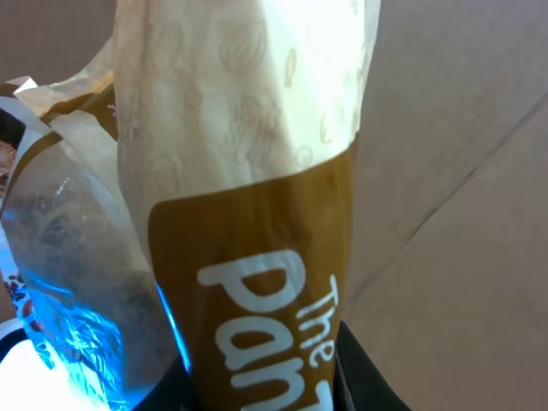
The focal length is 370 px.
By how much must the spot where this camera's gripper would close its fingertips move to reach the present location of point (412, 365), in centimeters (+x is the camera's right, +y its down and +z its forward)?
(9.3, 7.4, 15.3)

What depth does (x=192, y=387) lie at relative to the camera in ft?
0.204

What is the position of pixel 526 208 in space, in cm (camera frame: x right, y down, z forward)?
(14.9, 0.2, 21.4)

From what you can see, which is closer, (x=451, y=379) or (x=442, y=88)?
(x=442, y=88)

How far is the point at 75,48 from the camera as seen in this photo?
0.226 metres

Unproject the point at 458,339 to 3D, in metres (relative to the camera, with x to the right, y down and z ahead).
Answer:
(0.121, 0.088, 0.240)

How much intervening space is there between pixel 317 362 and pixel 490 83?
199 mm

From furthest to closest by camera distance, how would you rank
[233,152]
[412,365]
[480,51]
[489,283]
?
[412,365], [489,283], [480,51], [233,152]

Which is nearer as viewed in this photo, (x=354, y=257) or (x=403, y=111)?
(x=403, y=111)

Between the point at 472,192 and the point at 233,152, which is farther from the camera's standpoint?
the point at 472,192

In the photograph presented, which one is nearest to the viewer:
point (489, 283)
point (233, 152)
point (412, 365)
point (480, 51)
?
point (233, 152)

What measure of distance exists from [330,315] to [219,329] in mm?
19

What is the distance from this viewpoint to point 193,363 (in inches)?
2.62

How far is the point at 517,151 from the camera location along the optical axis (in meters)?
0.207

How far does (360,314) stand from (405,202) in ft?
0.263

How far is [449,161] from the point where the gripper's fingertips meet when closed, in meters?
0.166

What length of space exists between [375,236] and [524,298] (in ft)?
0.333

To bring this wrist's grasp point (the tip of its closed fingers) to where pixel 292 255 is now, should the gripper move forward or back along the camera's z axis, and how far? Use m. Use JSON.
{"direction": "back", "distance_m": 0.035}

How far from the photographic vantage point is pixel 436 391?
0.823 ft

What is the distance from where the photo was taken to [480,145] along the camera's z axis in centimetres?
20.8

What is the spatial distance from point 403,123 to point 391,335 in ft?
0.450

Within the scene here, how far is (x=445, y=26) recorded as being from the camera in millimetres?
196

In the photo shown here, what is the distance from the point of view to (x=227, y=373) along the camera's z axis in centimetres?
6.4

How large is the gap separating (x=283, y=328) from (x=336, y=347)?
17mm

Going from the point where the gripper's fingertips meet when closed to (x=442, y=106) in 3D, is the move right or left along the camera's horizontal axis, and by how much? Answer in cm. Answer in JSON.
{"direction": "right", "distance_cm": 9.4}

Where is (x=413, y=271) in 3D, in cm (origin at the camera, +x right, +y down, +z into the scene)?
(8.8, 4.1, 23.2)

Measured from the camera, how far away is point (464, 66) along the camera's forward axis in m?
0.200
